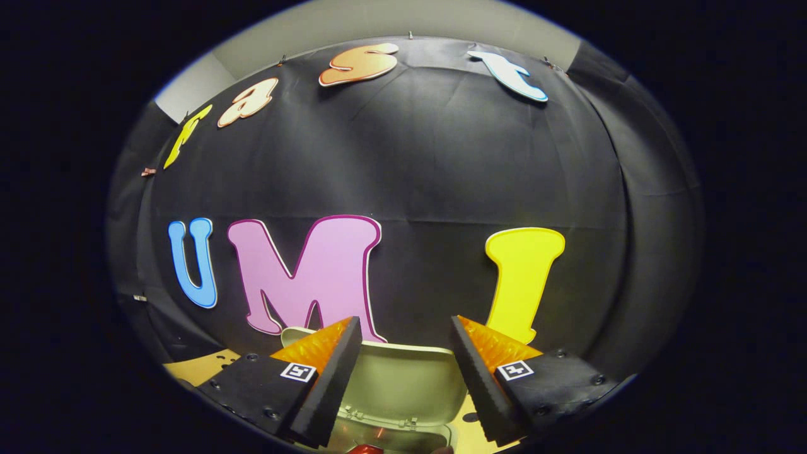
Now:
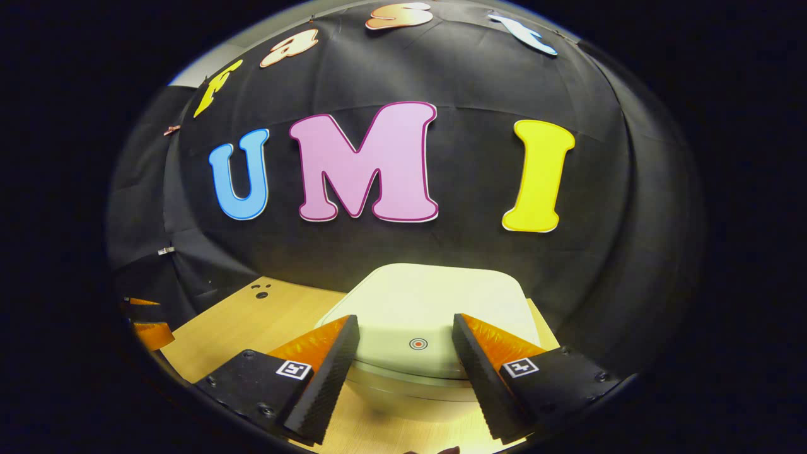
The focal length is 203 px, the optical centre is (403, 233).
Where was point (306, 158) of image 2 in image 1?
[244, 270]
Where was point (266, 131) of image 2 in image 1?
[210, 223]
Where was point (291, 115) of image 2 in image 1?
[231, 210]
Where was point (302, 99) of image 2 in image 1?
[241, 190]
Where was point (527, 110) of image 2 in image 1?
[504, 213]
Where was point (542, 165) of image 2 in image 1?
[519, 288]
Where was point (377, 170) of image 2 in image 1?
[315, 302]
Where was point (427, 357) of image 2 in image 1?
out of view
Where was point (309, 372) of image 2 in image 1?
on the gripper
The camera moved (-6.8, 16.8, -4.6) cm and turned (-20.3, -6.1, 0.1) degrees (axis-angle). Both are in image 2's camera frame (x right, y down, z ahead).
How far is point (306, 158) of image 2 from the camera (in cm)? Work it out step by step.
Match in image 1: (244, 270)
Lens distortion: too large to triangulate
Estimated depth ≈ 41.5 cm
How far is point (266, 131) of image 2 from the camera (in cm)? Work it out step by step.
Match in image 1: (210, 223)
Lens distortion: too large to triangulate
Estimated depth ≈ 38.5 cm
